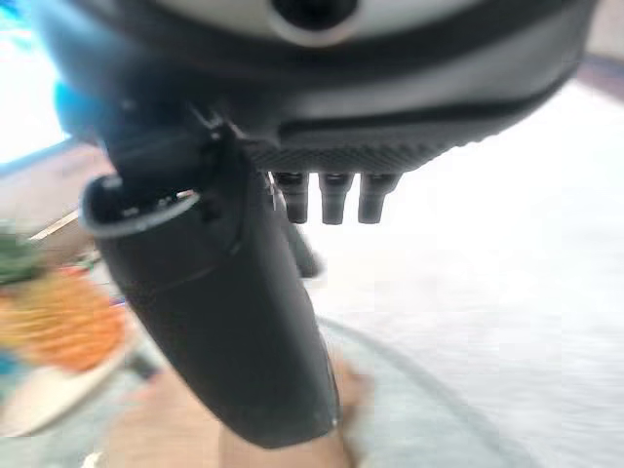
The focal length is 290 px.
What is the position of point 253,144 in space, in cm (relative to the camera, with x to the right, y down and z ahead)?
(-1.2, -2.0, 6.1)

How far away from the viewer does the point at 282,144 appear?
0.199ft

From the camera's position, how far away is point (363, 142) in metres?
0.062

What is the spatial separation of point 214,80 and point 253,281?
1.60 inches

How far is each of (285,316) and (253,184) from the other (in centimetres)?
3.5

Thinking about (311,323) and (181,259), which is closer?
(181,259)

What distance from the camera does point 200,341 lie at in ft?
0.231

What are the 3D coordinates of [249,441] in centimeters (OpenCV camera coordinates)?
(-2.1, 6.7, 10.0)

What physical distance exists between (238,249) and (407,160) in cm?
4.7

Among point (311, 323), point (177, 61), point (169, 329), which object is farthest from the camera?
point (311, 323)

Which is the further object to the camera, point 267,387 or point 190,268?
point 267,387

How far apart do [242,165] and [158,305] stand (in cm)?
3.5

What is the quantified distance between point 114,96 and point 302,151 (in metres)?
0.035

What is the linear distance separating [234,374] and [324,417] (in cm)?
4.7

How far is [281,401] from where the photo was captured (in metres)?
0.089

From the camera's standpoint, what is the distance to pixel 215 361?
0.074 metres

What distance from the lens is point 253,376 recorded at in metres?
0.081

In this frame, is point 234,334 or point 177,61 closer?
point 177,61

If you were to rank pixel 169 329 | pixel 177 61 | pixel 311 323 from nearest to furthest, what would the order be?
pixel 177 61 → pixel 169 329 → pixel 311 323

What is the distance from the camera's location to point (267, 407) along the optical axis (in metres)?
0.088

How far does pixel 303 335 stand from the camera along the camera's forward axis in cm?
8.5

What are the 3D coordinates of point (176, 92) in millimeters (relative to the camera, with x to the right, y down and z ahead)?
(-23, -26, 50)

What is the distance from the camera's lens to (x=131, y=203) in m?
0.057
